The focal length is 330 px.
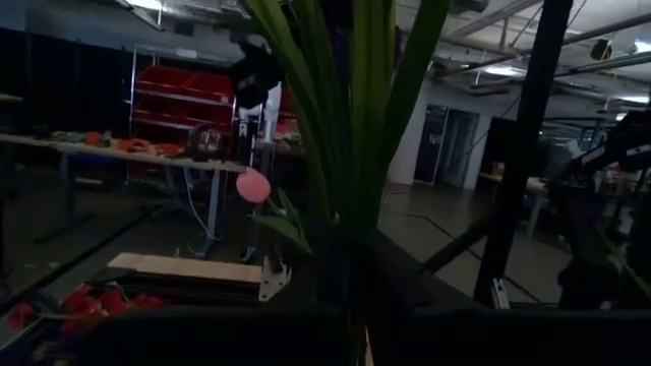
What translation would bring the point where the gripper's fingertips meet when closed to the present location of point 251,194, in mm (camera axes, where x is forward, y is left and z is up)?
(316, 108, 7)

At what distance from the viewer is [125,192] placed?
12.681 ft

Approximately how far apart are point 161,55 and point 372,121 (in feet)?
15.404

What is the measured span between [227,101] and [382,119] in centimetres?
403.3

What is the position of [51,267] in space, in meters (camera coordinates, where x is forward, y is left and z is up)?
(2.228, 1.890, -0.563)

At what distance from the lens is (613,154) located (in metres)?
0.638

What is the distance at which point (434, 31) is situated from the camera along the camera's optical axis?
0.085 m

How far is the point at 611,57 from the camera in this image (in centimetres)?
377.3

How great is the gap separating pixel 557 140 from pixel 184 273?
5.565 m

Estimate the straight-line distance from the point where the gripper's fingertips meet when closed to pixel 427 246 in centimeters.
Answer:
381.0

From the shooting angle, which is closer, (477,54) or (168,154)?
(168,154)

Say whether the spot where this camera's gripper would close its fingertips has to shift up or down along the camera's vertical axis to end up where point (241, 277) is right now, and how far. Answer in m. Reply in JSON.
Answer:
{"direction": "down", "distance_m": 0.178}

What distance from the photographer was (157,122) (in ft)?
12.260

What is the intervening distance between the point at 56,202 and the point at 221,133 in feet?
6.369

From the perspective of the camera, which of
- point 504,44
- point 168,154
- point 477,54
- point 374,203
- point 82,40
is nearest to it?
point 374,203

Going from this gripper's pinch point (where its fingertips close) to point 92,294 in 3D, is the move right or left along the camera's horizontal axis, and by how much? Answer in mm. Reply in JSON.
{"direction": "left", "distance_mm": 376}

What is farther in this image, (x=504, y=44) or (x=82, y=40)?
(x=504, y=44)

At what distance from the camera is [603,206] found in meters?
0.767

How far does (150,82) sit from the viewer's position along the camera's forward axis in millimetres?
3740

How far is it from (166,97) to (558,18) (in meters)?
4.009

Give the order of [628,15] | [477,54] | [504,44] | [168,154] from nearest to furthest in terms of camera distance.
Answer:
[168,154] < [628,15] < [504,44] < [477,54]

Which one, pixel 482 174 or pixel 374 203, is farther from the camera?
pixel 482 174

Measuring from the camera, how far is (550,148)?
480.0 cm

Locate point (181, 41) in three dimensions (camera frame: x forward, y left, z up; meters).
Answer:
(4.058, 1.814, 1.796)

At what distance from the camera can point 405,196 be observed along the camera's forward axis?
5288 millimetres

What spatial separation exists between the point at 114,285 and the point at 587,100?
5.908 meters

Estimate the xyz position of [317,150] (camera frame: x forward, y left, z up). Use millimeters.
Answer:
(98, 3, 10)
